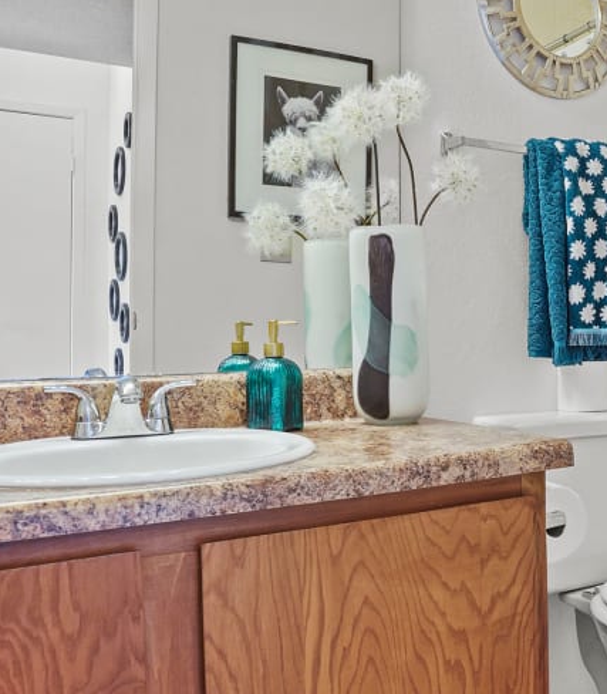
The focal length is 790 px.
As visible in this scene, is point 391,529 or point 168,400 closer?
point 391,529

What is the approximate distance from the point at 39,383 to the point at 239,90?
66 centimetres

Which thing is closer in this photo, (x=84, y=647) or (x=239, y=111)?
(x=84, y=647)

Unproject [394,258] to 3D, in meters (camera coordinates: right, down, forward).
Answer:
(0.17, -0.16, 1.42)

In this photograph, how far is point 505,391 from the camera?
185 cm

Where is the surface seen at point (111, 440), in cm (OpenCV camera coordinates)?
(-29, 14, 123)

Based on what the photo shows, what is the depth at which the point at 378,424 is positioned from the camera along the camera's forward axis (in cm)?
144

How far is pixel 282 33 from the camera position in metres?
1.56

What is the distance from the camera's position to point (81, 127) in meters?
1.37

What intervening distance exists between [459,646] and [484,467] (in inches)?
10.1

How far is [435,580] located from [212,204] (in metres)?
0.81

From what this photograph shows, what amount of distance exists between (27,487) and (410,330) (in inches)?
29.6

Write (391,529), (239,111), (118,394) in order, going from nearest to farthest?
(391,529)
(118,394)
(239,111)

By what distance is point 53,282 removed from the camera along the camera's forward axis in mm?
1359

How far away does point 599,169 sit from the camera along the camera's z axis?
180cm

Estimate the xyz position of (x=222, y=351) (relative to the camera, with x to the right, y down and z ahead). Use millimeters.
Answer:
(-150, 10, 1489)

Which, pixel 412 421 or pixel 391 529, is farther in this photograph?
pixel 412 421

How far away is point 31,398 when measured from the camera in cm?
132

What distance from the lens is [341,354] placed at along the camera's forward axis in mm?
1563

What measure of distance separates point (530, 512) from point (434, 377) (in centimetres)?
62

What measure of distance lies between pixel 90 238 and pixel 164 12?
44 centimetres

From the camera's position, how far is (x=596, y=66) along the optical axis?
6.43ft

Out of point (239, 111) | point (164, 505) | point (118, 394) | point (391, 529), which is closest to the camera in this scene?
point (164, 505)
